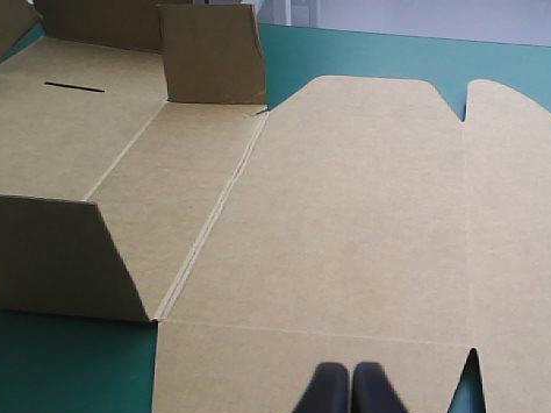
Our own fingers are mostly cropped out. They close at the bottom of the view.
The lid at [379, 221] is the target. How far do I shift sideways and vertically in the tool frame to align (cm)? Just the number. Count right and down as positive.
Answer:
(2.5, 5.4)
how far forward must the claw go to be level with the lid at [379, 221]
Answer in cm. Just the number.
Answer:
29.8
